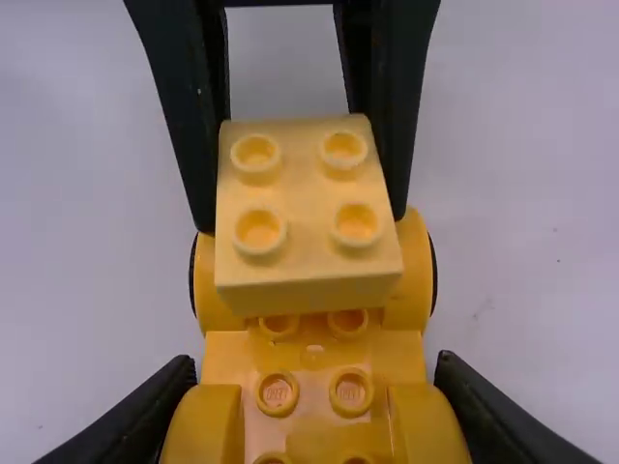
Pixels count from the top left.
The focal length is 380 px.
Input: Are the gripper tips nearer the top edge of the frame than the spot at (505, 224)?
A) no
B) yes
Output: A) no
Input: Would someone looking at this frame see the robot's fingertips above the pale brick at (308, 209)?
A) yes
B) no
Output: B) no
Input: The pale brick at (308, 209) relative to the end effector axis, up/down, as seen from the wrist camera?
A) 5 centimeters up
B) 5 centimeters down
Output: A) 5 centimeters up
